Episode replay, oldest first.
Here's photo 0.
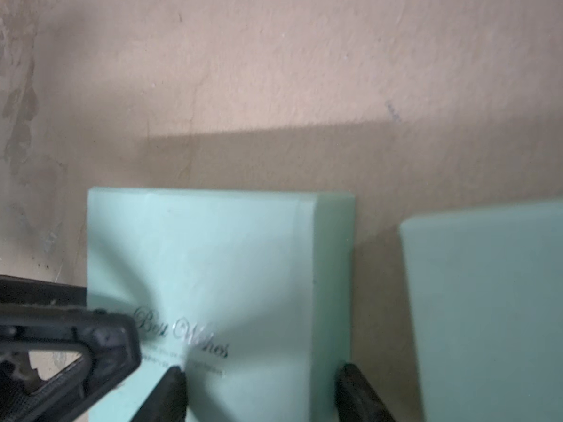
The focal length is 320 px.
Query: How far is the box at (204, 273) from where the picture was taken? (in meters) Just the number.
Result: 0.091
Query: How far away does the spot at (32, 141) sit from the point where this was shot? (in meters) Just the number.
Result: 0.196
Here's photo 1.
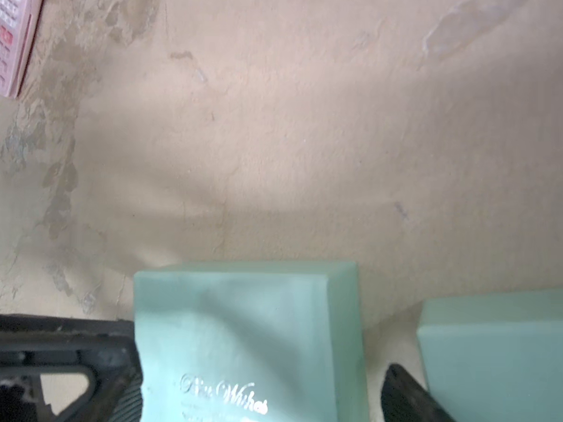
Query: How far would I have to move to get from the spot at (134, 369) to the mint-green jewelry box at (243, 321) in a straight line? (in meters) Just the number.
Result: 0.037
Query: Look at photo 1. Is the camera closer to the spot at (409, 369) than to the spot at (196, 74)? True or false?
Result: True.
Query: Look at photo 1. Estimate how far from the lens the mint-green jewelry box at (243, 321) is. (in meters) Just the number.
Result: 0.110
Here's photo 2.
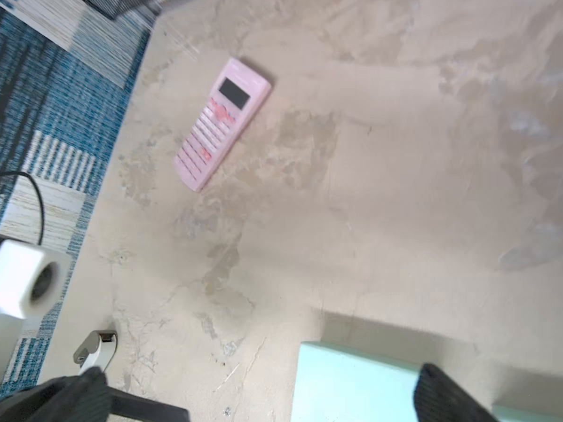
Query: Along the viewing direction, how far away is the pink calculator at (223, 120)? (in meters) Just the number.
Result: 0.393
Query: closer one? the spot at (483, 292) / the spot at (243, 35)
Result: spot at (483, 292)
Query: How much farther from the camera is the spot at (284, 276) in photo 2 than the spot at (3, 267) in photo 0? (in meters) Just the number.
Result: 0.098
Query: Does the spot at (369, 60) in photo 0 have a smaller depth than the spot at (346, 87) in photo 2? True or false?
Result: True.
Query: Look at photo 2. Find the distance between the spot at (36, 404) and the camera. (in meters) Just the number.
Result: 0.154
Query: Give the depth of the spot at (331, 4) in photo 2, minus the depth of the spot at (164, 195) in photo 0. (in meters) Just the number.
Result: 0.299
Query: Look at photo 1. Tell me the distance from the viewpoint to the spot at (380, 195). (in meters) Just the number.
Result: 0.128
